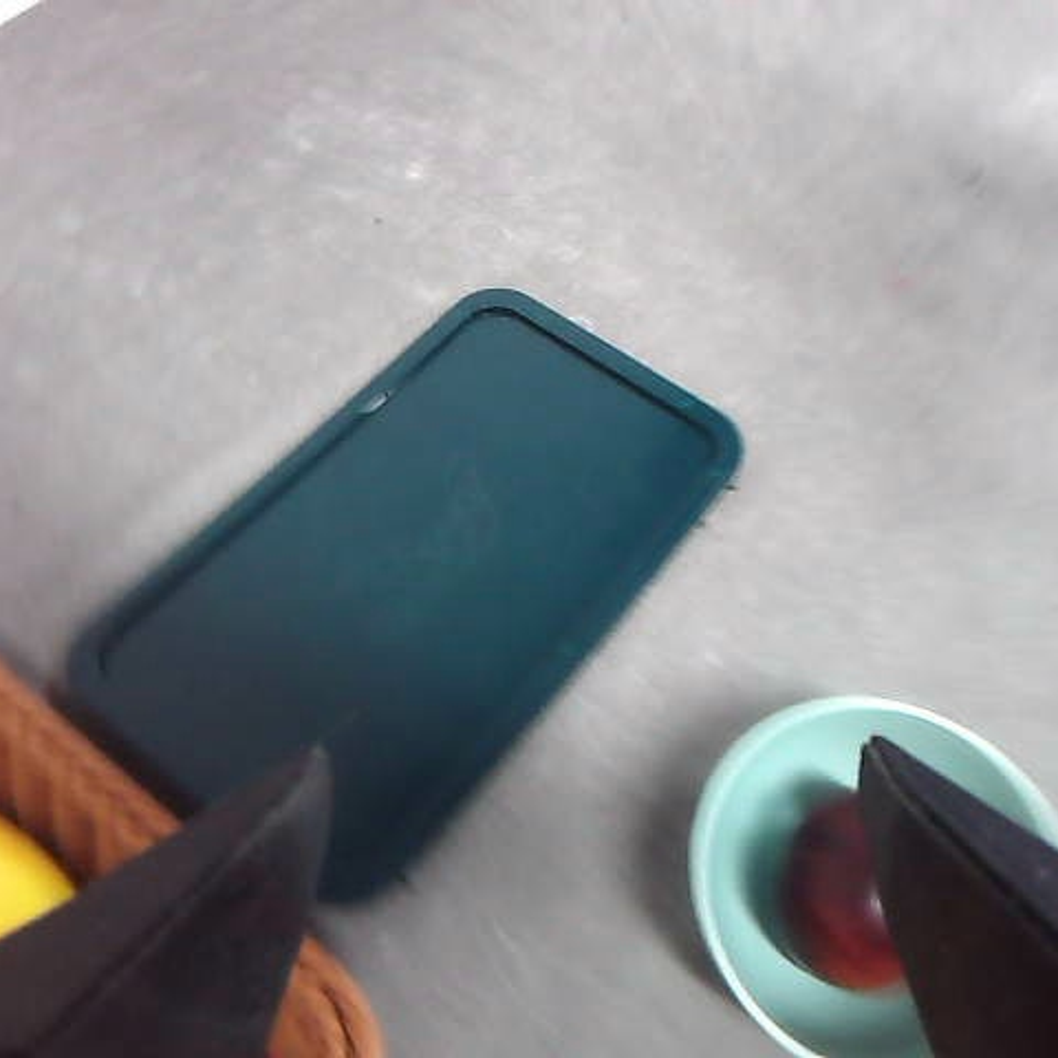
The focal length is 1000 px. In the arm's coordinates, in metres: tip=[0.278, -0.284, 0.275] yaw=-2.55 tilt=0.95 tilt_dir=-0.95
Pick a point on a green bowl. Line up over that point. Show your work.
Green bowl: pixel (794, 759)
Going straight down, the gripper lands at: (628, 1051)
Offset right in the picture ≈ 0.062 m
Offset up in the picture ≈ 0.093 m
Picture right, in the arm's axes = (cos(yaw), sin(yaw)) = (cos(-2.55), sin(-2.55)) = (-0.830, -0.558)
Picture up, in the arm's axes = (-sin(yaw), cos(yaw)) = (0.558, -0.830)
Move = offset right × picture right + offset up × picture up = 0.062 × (-0.830, -0.558) + 0.093 × (0.558, -0.830) = (0.000, -0.112) m
New position = tip + move = (0.278, -0.284) + (0.000, -0.112) = (0.278, -0.396) m
Length of the move = √(0.000² + (-0.112)²) = 0.112 m
Lined up already (within 0.02 m)? 0.112 ≥ 0.02, so no
